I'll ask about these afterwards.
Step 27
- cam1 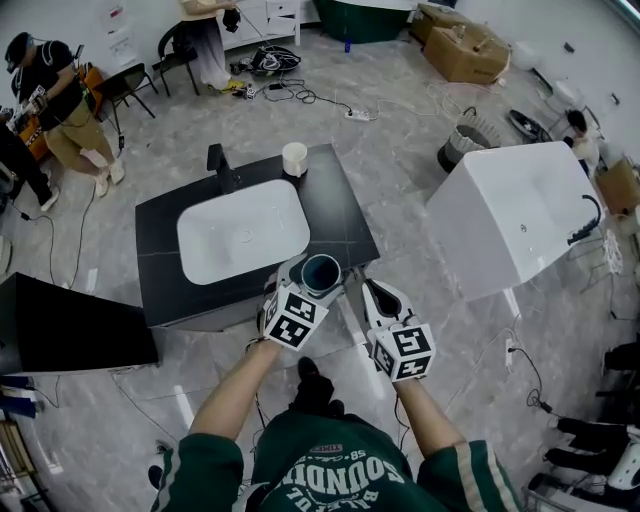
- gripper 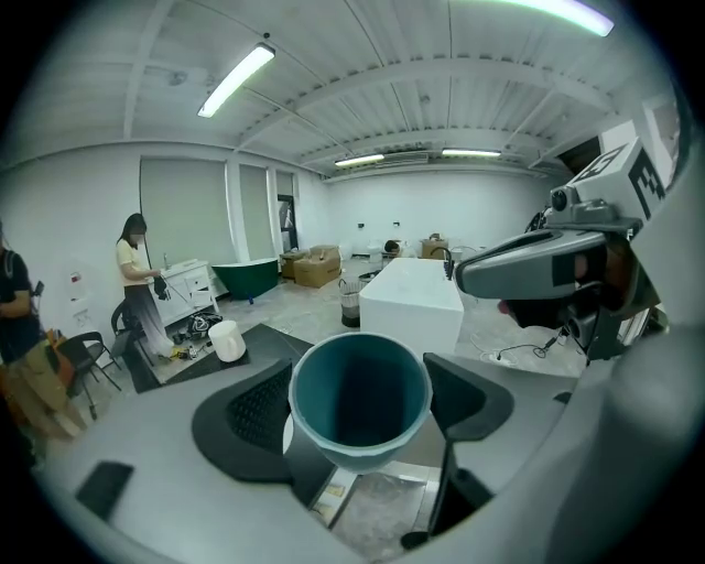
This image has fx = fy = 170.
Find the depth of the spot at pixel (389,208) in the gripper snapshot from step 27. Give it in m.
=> 4.61 m
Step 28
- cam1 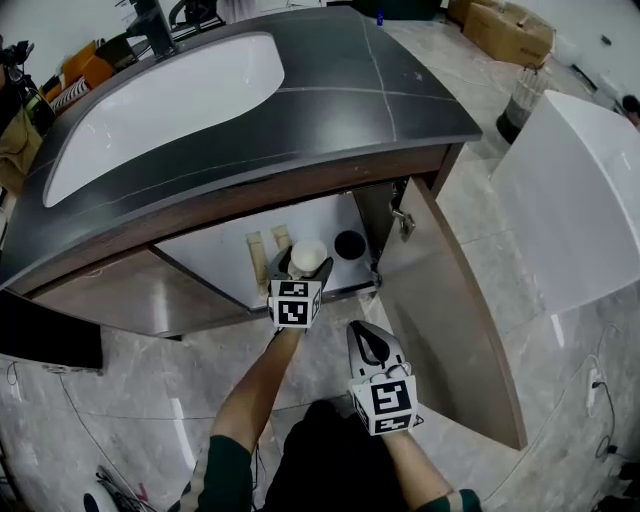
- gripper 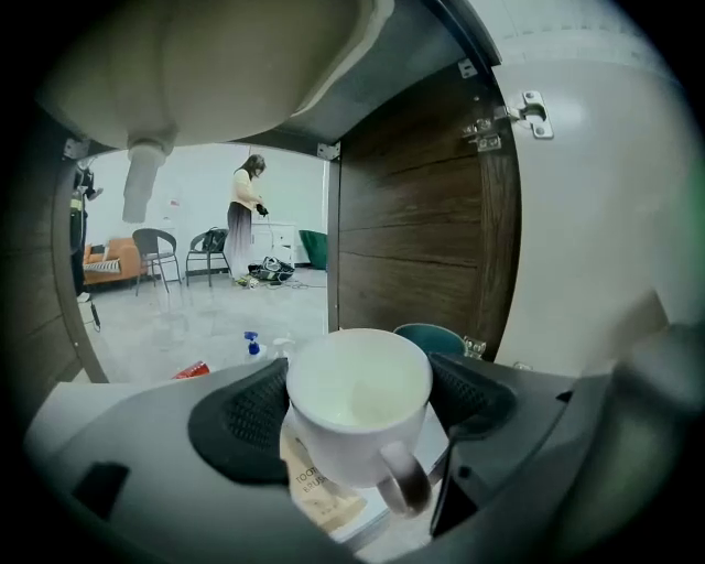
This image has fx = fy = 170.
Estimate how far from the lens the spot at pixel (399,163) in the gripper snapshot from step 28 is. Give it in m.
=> 0.25 m
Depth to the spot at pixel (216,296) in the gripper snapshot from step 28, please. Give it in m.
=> 1.22 m
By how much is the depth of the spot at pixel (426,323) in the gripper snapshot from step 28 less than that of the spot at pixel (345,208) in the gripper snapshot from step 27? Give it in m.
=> 4.90 m
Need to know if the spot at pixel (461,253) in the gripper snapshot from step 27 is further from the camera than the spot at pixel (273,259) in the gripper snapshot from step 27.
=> yep
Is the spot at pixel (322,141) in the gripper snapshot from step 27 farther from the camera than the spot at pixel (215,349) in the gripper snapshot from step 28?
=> yep
